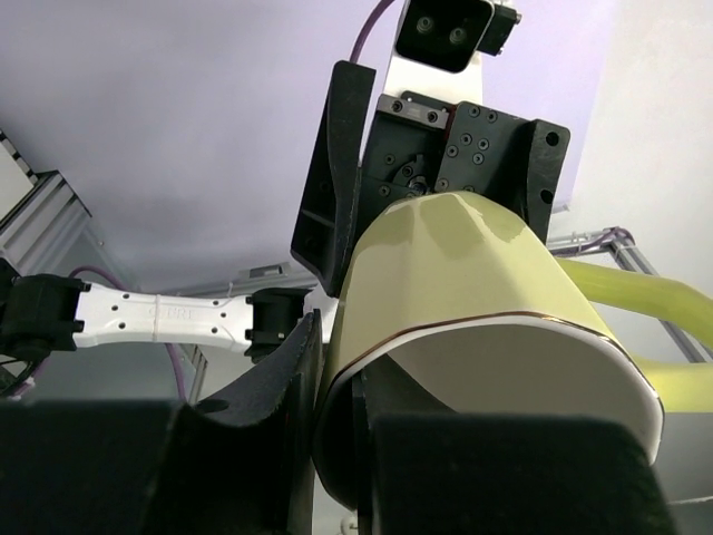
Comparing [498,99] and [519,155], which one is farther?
[498,99]

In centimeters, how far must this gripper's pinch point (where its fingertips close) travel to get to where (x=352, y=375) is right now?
5.9

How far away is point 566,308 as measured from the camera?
91 millimetres

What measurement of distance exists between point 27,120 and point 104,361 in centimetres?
39.0

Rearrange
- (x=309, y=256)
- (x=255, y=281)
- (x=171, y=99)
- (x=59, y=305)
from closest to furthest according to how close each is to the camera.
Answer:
(x=309, y=256) → (x=59, y=305) → (x=171, y=99) → (x=255, y=281)

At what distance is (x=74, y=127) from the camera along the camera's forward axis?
2.105ft

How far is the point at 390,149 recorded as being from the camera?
0.801 feet

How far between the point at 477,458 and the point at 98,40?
2.321ft

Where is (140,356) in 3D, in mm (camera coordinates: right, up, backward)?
(-414, -166, -839)

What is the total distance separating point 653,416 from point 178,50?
2.149 ft

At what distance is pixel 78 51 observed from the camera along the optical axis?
0.571 metres

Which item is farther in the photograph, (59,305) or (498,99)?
(498,99)

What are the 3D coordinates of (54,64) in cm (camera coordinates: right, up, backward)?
(-40.5, 27.7, -58.0)

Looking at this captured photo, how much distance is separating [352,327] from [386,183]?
0.148m

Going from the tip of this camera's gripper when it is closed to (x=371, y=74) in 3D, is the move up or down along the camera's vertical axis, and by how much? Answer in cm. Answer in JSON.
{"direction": "up", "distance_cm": 11.3}

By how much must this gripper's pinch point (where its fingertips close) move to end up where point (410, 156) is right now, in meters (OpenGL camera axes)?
(0.037, 0.082, -0.096)

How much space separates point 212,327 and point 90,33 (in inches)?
16.18

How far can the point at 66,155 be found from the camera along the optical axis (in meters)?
0.672

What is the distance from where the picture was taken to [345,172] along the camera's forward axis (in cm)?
19.3

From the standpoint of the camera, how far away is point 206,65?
593mm

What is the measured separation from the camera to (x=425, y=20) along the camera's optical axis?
0.222 m

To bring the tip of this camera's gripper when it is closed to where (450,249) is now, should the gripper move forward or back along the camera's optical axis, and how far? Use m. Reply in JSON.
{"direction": "back", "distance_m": 0.039}

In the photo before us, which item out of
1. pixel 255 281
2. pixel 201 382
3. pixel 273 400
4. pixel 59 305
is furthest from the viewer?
pixel 201 382

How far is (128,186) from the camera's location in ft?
2.347

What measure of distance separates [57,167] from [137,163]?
0.418 ft

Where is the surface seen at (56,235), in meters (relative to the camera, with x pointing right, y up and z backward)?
(-0.461, 0.054, -0.666)

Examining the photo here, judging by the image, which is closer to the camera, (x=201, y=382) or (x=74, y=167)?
(x=74, y=167)
